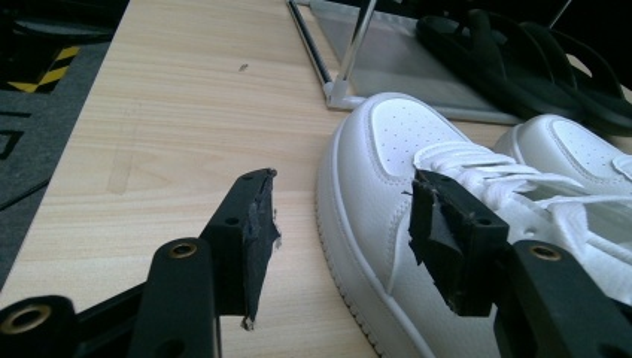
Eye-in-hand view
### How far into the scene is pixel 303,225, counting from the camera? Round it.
~8 in

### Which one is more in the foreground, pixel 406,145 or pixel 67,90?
Pixel 406,145

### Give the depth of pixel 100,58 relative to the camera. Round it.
~51 in

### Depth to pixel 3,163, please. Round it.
~35 in

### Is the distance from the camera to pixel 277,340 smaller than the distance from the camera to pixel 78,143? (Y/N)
Y

